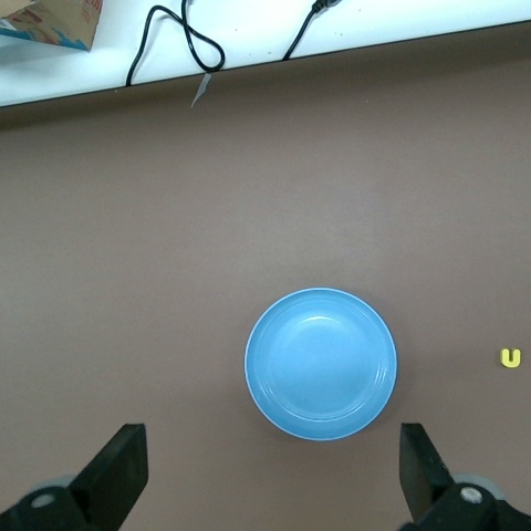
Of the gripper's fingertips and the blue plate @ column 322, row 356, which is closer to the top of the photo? The blue plate @ column 322, row 356
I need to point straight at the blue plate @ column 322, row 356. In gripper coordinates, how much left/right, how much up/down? Right: 1.4 inches / down: 3.5 inches
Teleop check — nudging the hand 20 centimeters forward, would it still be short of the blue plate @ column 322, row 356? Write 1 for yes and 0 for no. 1
